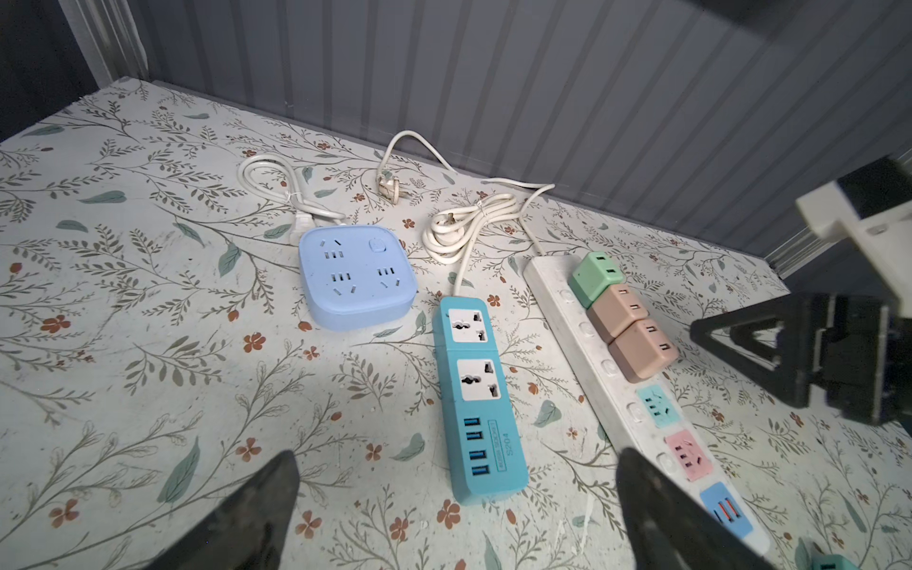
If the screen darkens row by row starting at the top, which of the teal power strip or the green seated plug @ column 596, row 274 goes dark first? The green seated plug
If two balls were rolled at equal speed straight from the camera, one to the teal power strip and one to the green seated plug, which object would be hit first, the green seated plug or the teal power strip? The teal power strip
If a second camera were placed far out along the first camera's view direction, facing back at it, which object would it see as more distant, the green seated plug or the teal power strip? The teal power strip
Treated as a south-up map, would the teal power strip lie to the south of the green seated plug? No
